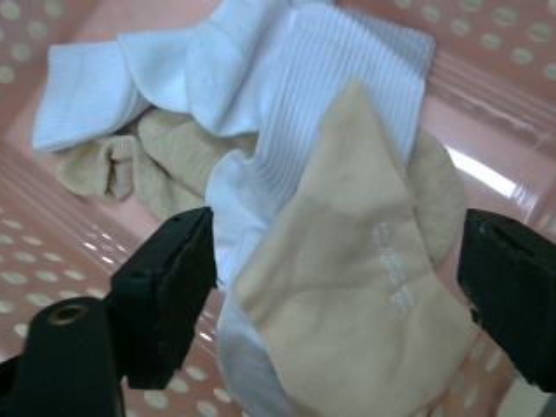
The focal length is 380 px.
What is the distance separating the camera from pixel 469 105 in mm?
177

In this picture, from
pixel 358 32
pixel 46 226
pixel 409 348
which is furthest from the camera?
pixel 46 226

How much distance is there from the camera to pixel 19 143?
0.227 metres

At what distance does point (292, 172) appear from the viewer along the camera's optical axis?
161 mm

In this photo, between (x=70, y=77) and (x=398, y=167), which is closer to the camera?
(x=398, y=167)

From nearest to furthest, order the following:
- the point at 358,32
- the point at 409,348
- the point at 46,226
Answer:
1. the point at 409,348
2. the point at 358,32
3. the point at 46,226

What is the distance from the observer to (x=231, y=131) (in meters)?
0.169

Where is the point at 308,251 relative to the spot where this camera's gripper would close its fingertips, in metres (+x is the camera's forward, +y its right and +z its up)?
(0.038, -0.004, -0.010)

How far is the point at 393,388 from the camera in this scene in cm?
14.8

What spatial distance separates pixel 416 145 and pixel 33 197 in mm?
207

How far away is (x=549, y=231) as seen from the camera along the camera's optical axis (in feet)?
0.473

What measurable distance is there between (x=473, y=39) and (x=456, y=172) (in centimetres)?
6.2

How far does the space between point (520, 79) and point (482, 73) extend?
0.017 meters

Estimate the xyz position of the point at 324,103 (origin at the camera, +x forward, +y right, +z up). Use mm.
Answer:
(171, 21, 48)

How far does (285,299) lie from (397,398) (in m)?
0.059

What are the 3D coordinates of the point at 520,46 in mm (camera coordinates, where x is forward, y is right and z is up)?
(153, 103, 69)

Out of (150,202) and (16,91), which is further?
(16,91)

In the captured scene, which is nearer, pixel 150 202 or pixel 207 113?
pixel 207 113

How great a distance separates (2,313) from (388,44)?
19.0cm

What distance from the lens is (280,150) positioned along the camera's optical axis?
0.520 ft

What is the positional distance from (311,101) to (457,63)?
78 mm

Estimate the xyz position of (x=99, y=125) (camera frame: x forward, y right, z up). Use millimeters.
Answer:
(192, -88, 41)

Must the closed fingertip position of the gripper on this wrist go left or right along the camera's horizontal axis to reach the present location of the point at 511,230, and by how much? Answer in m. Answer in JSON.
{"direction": "right", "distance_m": 0.036}

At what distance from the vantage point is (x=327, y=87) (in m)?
0.171

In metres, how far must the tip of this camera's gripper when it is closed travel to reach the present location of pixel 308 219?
0.037

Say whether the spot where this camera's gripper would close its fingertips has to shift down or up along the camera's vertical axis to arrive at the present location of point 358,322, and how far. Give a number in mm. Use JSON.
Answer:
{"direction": "down", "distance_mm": 41}

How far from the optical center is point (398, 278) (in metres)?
0.158
